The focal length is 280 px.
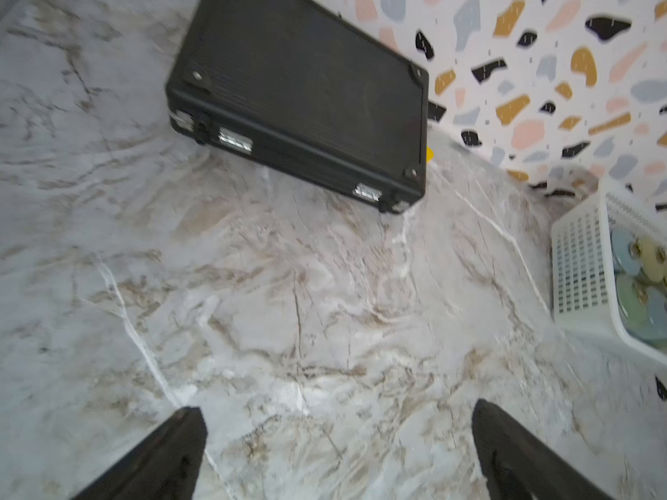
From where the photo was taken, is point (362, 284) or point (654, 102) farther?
point (654, 102)

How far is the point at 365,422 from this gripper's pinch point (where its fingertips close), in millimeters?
247

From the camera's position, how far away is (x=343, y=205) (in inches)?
14.50

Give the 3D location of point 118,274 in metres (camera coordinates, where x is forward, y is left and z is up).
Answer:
(0.259, 0.196, -0.021)

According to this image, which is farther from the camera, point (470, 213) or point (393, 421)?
point (470, 213)

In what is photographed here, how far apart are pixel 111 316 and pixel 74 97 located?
206 millimetres

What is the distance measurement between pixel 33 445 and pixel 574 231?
711 millimetres

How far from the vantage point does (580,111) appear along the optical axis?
1.400 ft

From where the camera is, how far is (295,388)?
0.947 feet

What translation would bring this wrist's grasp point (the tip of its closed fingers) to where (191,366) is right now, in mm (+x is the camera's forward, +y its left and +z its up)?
(168, 134, -49)

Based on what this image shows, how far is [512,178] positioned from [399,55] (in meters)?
0.306

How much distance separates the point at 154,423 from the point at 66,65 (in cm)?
33.5

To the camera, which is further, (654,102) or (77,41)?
(654,102)

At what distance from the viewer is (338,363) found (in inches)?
12.27

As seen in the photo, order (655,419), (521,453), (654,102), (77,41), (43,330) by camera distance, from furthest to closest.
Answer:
(655,419)
(654,102)
(77,41)
(43,330)
(521,453)

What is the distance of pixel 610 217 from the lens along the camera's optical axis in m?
0.499

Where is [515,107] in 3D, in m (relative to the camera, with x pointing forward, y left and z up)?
(0.444, -0.290, 0.211)

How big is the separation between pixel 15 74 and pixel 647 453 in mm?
1012

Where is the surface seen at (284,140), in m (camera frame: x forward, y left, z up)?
(0.297, 0.051, 0.106)

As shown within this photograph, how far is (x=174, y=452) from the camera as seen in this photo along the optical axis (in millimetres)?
77

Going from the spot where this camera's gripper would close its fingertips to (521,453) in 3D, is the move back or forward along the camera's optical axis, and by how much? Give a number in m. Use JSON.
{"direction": "back", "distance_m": 0.026}

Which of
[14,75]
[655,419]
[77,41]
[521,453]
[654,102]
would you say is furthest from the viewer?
[655,419]

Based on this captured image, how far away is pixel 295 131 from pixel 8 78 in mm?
262

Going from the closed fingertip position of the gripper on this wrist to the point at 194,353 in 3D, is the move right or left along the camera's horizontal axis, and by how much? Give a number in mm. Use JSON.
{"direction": "left", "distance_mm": 133}

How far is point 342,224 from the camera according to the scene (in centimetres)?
36.0

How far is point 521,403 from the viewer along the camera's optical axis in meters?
0.396

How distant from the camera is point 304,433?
0.280 meters
